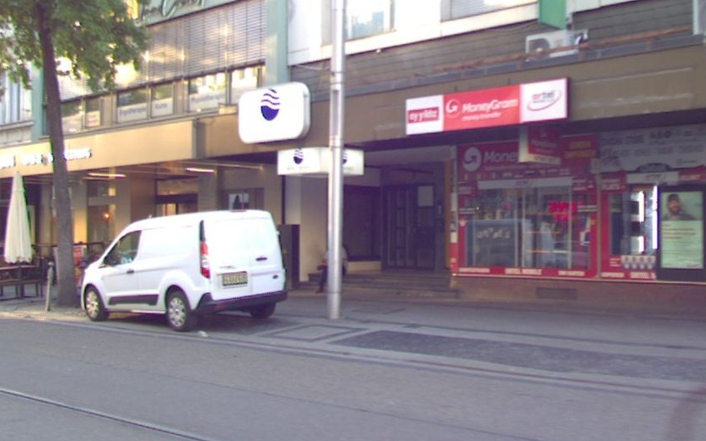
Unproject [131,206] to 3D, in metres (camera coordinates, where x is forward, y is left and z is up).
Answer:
(24.06, 6.14, 0.37)

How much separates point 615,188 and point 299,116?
5.79 metres

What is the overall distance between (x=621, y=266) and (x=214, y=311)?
668 cm

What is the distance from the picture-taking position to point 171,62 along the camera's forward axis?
2255 cm

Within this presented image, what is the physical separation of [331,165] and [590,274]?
5235 mm

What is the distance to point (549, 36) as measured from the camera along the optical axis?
14.1 metres

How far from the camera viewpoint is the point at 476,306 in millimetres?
15036

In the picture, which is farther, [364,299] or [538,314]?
[364,299]

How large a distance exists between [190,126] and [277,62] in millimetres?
2886

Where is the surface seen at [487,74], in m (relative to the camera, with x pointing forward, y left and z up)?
(13.11, -2.12, 2.22)

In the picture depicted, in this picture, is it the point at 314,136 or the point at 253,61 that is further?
the point at 253,61

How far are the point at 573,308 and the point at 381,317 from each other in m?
3.27

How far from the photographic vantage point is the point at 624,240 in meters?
14.6

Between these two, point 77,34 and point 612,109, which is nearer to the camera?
point 612,109

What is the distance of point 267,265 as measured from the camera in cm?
1378

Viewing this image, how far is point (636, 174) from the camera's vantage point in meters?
13.8

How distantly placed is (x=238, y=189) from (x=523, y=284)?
27.6ft

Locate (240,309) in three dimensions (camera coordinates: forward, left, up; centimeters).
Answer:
(1322, 172, -133)

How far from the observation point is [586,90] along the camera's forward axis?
460 inches

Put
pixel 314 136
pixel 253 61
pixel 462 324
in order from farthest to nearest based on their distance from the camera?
pixel 253 61
pixel 314 136
pixel 462 324

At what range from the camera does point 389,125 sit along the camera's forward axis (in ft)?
46.6

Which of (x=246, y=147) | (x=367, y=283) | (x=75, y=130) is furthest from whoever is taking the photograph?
(x=75, y=130)

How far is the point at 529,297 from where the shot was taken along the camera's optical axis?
15167 mm
